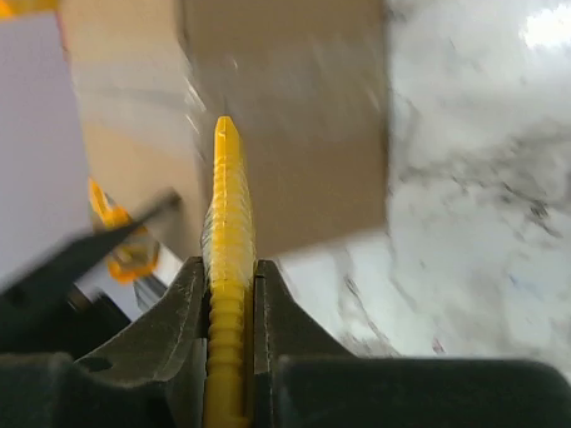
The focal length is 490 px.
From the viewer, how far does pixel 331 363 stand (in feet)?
0.116

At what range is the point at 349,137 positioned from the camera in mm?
235

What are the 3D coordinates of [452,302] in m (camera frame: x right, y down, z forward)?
(0.079, 0.042, 0.238)

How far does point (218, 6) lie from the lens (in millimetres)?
186

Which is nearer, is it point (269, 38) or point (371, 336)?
point (269, 38)

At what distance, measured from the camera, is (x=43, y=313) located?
20.8 centimetres

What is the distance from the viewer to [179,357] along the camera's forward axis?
0.078m

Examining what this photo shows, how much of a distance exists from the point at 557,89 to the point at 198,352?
150mm

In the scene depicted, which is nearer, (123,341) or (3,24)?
(123,341)

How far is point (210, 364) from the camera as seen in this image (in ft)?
0.326

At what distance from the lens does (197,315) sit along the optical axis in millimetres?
100

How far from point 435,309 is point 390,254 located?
37 mm

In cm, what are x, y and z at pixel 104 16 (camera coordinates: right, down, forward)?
(-10.3, -11.3, 27.2)

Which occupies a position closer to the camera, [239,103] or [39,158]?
[239,103]

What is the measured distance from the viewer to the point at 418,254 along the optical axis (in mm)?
250

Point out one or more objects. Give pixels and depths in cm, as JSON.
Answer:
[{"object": "yellow cutter", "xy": [226, 177], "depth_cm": 14.5}]

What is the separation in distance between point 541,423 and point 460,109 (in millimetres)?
190

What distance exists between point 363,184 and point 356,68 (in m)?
0.057
